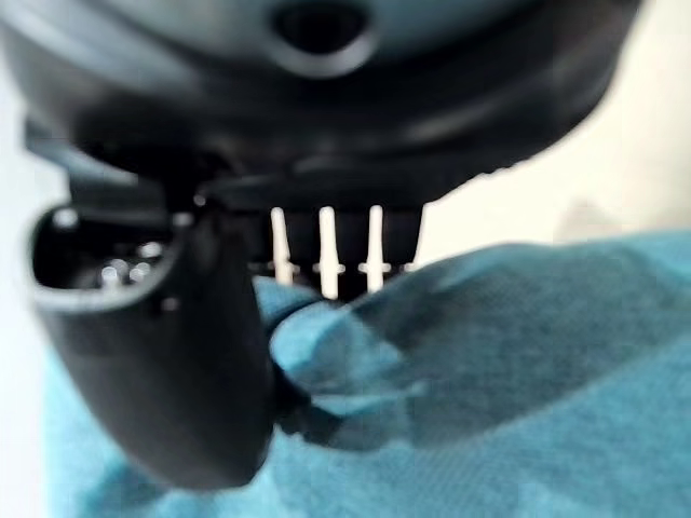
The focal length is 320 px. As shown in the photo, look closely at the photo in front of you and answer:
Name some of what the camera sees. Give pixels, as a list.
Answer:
- blue cloth (486, 389)

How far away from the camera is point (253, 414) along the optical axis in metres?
0.09

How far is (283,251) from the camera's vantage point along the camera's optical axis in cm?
12.5

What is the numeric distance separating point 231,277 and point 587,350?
4.49 inches

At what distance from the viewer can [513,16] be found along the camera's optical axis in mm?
43

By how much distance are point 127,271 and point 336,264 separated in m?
0.08

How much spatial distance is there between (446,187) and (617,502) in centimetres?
10.4

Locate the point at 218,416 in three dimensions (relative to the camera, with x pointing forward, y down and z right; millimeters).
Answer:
(81, 36, -31)

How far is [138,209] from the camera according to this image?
0.208 ft

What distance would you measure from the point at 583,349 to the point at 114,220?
0.14 meters

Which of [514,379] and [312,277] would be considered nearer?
[514,379]

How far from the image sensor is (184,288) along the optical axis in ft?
0.21

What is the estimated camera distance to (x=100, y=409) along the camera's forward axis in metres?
0.07

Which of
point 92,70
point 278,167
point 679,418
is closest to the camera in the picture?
point 92,70

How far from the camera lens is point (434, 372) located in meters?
0.11

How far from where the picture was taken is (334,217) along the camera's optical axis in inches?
4.41

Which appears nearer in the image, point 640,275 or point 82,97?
point 82,97

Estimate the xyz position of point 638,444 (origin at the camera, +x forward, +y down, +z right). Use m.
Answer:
(0.096, 0.052, 0.087)
